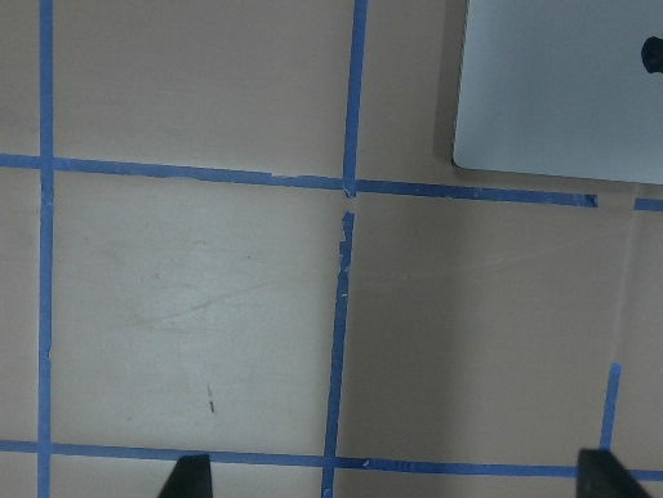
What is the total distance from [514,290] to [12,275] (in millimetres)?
413

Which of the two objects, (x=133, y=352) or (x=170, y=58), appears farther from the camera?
(x=133, y=352)

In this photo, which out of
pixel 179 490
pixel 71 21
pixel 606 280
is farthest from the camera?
pixel 606 280

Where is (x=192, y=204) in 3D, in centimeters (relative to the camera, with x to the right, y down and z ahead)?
(-11.2, -3.6, 48.6)

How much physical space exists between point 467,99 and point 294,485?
0.356 meters

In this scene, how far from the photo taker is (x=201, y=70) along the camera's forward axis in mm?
471

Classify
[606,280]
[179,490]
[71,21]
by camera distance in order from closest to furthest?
1. [179,490]
2. [71,21]
3. [606,280]

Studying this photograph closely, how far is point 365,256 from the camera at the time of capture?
0.495 meters

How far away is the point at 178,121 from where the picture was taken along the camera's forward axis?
0.476 metres

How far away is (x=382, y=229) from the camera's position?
0.492 metres

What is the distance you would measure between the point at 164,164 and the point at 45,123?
3.79 inches

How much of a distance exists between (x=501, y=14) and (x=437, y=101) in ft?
0.262

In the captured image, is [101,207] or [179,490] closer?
[179,490]

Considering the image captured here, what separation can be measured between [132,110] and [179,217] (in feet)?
0.299

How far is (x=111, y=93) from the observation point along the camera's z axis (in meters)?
0.472

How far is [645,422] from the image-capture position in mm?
520

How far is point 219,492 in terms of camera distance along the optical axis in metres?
0.522

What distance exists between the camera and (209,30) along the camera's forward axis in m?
0.467

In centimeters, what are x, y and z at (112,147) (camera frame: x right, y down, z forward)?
(-17.3, -8.0, 47.8)

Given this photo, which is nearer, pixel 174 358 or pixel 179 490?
pixel 179 490

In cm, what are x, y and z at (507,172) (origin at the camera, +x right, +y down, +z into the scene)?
(14.4, -6.3, 48.6)

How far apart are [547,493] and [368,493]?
16.0cm

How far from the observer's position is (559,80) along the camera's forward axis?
46.8cm
